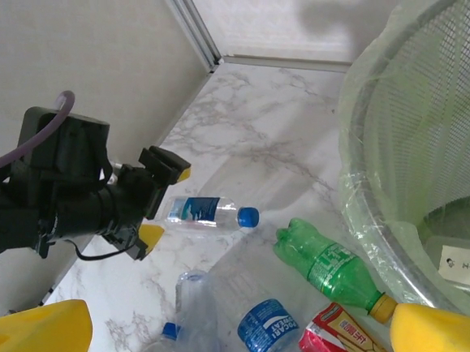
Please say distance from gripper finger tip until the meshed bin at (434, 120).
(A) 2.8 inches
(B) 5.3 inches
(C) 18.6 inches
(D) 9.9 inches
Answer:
D
